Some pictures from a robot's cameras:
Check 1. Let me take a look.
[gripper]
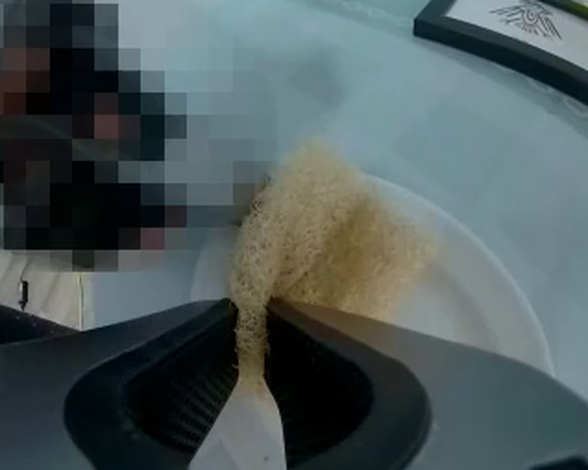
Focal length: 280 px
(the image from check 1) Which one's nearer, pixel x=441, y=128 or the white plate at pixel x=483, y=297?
The white plate at pixel x=483, y=297.

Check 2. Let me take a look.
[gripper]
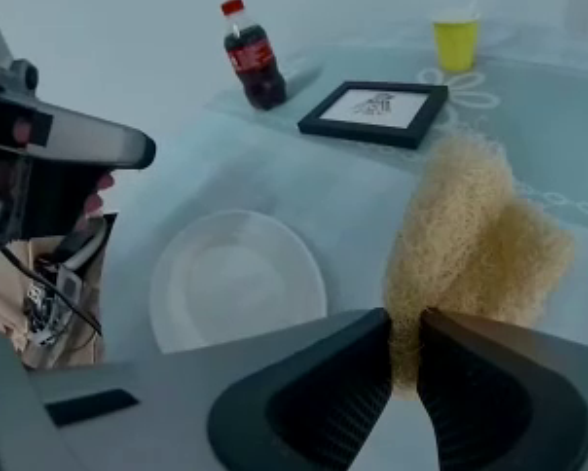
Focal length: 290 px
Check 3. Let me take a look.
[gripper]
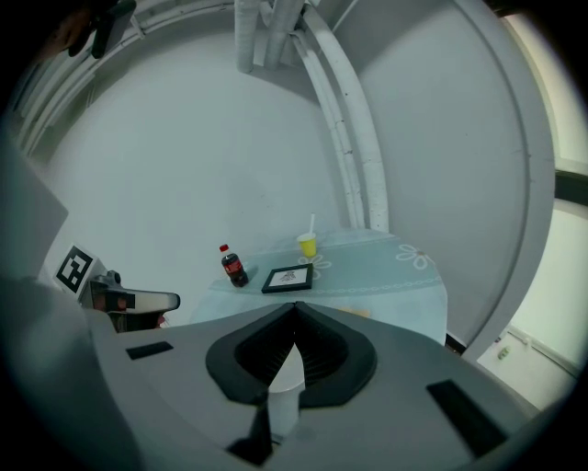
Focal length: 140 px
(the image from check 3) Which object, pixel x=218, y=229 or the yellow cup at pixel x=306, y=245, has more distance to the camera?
Pixel x=218, y=229.

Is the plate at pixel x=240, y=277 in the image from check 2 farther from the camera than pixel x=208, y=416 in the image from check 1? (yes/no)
Yes.

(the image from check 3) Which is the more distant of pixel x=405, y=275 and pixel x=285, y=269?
Pixel x=285, y=269.

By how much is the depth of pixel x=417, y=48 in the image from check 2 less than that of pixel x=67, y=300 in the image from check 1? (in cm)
65.5 cm.

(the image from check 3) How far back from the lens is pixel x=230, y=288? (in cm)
Roughly 47.1 cm.

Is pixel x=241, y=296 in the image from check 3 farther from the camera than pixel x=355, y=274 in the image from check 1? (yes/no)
Yes.

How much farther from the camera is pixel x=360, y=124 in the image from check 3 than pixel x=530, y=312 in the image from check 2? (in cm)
34.6 cm.

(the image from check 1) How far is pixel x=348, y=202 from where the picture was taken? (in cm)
Roughly 12.4 cm.

